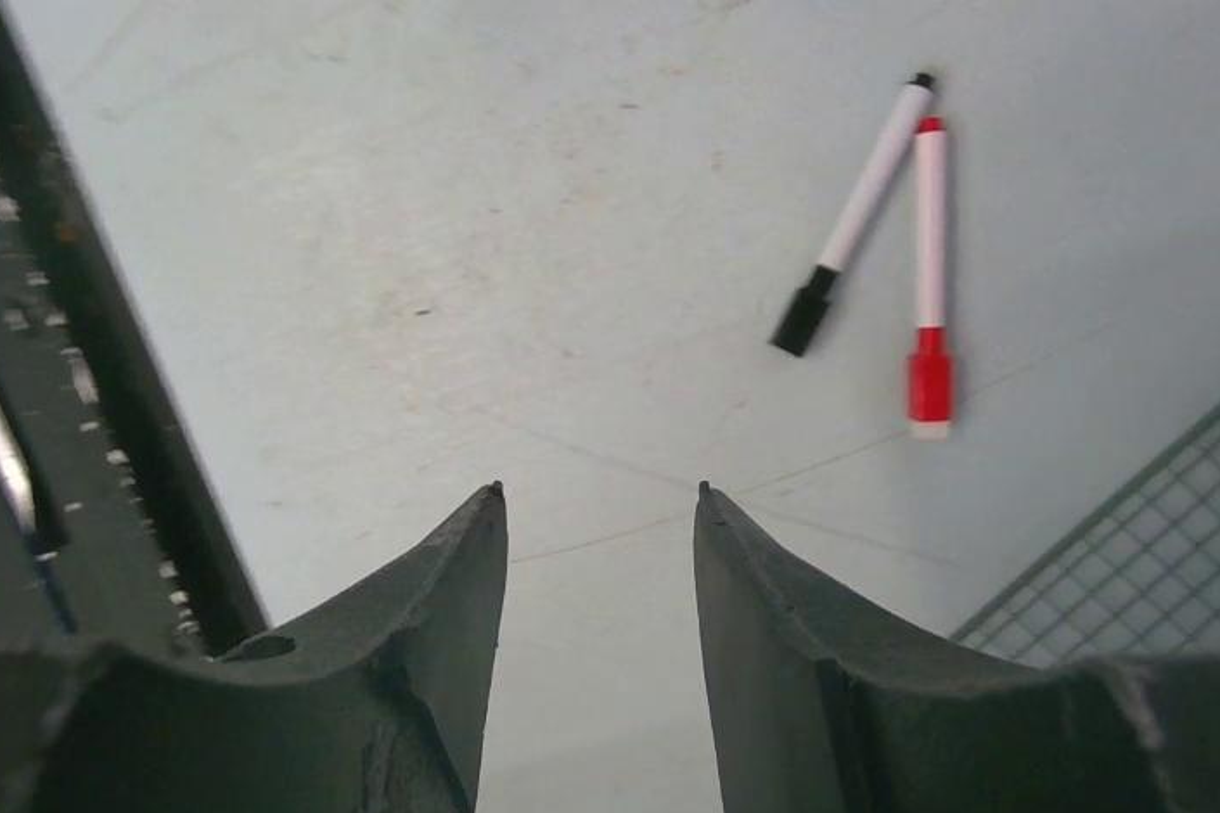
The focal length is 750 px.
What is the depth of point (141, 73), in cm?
29.1
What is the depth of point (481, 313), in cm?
29.1
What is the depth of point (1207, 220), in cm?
25.3
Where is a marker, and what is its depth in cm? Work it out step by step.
Position in the image: (812, 298)
Edge pixels: (785, 351), (930, 77)
Size in the image = √((930 − 785)² + (351 − 77)²) = 310 px
Physical size ≈ 10.3 cm
Distance = focal length × physical size ÷ size in the image = 750 × 10.3 ÷ 310 = 24.9 cm
